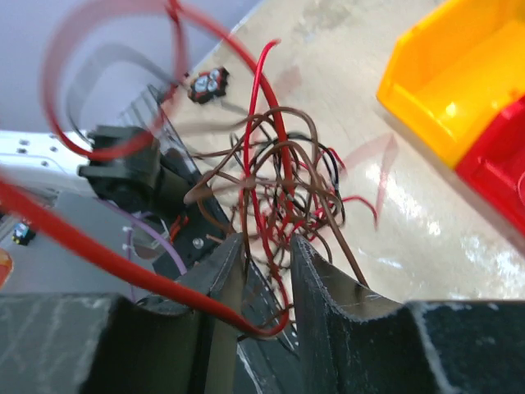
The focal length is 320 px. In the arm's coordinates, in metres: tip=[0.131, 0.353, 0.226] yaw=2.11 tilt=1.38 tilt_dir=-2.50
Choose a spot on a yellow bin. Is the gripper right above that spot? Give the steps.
Yellow bin: pixel (454, 71)
Where the gripper would land: (368, 306)
Offset right in the picture ≈ 0.131 m
Offset up in the picture ≈ 0.234 m
Picture right, in the arm's axes = (cos(yaw), sin(yaw)) = (cos(2.11), sin(2.11)) = (-0.513, 0.858)
Picture up, in the arm's axes = (-sin(yaw), cos(yaw)) = (-0.858, -0.513)
Move = offset right * picture right + offset up * picture up = 0.131 * (-0.513, 0.858) + 0.234 * (-0.858, -0.513) = (-0.268, -0.008) m
Goal = tip + move = (0.131, 0.353) + (-0.268, -0.008) = (-0.137, 0.345) m
Distance to move = sqrt((-0.268)^2 + (-0.008)^2) = 0.268 m
Lined up (within 0.02 m)? 0.268 >= 0.02, so no
